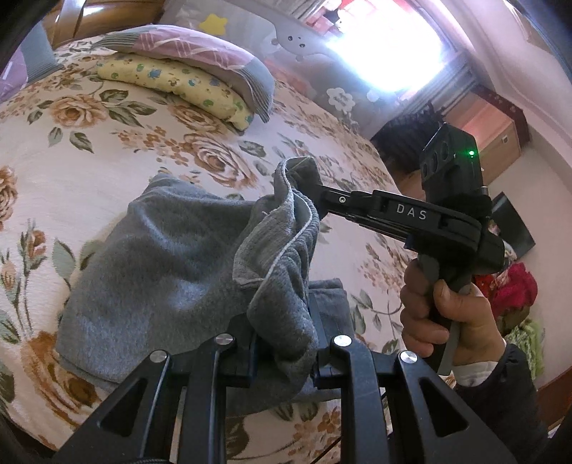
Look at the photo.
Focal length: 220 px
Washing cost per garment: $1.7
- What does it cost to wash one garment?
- $1.7
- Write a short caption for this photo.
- Gripper lifting grey clothing off a bed
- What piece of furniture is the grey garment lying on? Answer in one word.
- Bed
- Measure how much further back pixel <373, 90> is relative to the floral bedspread seen at <107, 150>. (in inches)
- 40.2 inches
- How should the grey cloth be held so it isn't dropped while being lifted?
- Grip a thick, bunched fold firmly
